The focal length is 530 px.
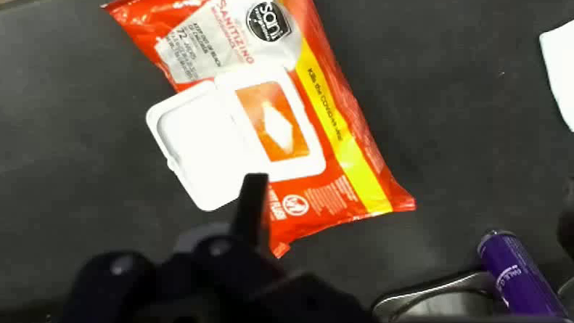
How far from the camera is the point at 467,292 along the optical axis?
2.081 ft

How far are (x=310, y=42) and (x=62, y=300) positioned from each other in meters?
0.401

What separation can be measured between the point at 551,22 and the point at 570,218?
1.265 ft

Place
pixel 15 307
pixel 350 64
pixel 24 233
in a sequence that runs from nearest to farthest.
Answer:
pixel 350 64 → pixel 24 233 → pixel 15 307

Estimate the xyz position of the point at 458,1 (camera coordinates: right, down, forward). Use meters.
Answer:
(0.151, -0.141, 0.455)

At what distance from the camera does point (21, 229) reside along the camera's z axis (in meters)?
0.547

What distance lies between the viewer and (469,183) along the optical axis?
0.560 m

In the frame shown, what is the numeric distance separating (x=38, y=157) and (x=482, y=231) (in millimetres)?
467

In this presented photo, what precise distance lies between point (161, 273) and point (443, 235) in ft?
1.728

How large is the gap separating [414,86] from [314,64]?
0.124 meters

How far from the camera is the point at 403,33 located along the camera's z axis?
0.467 meters

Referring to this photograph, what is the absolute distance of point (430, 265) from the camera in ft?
2.035

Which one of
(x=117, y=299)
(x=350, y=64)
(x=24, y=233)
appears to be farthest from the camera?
(x=24, y=233)

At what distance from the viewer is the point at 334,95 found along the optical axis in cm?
44.1

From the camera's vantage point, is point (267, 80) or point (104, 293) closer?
point (104, 293)

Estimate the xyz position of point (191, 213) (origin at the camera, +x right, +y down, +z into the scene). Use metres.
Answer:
(-0.096, 0.053, 0.550)

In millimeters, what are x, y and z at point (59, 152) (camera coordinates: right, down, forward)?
(-208, -9, 504)

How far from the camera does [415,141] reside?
0.528m

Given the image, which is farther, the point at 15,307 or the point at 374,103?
the point at 15,307

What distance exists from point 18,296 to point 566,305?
62.8 cm

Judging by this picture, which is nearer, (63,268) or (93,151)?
(93,151)

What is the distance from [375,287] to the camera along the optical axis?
633mm

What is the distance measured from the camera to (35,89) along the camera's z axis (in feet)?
1.542
